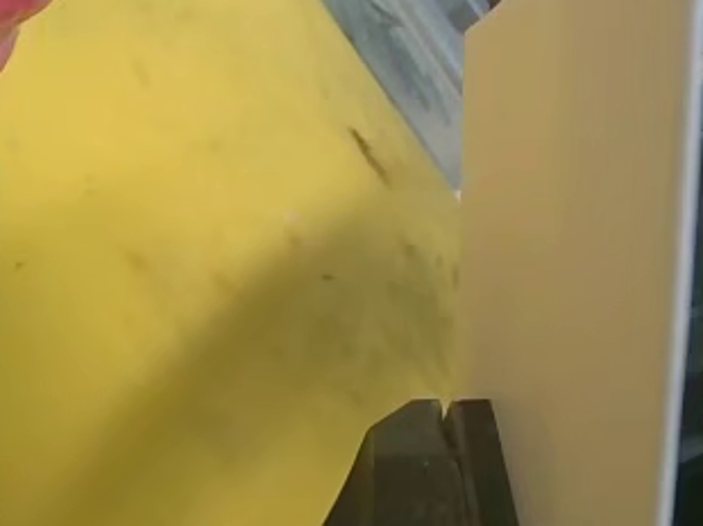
the depth at the spot at pixel (x=159, y=502) in centimetres?
18.1

Looking at this photo, what's the depth of the spot at pixel (x=416, y=105) in centimetres?
48.0

What's the camera depth reading for the spot at pixel (x=71, y=454) in centimetres?
17.0

Find the distance between the spot at pixel (x=123, y=409) and the camera. (in centimetres)
18.8

Is the spot at pixel (x=137, y=511) located more distant from the camera compared to the spot at pixel (x=468, y=440)?
Yes

What's the spatial distance between the spot at pixel (x=416, y=105) and the spot at pixel (x=71, y=454) in centimetres?
34.4

Using depth, how far is the spot at pixel (x=159, y=502) from the spot at pixel (x=123, y=409) in centimetres?
2.1

